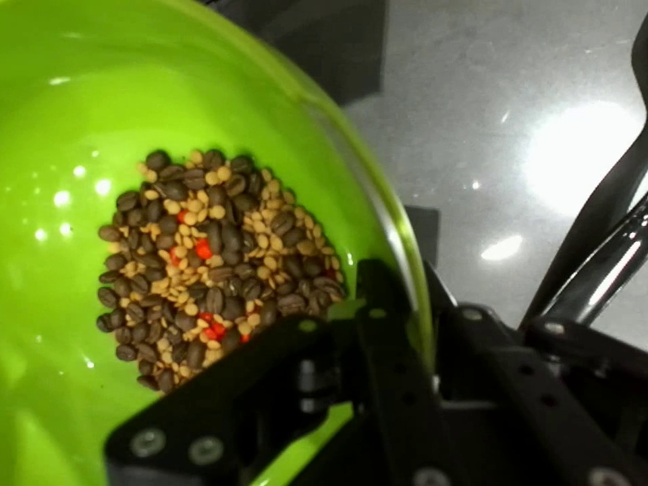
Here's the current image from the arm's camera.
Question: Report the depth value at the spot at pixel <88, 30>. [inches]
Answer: 6 inches

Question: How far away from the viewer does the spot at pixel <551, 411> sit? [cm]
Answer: 9 centimeters

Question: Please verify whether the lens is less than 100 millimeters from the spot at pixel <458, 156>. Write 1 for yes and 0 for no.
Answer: 0

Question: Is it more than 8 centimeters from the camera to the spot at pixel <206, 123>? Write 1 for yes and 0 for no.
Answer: 1

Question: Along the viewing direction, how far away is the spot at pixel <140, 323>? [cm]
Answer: 21 centimeters

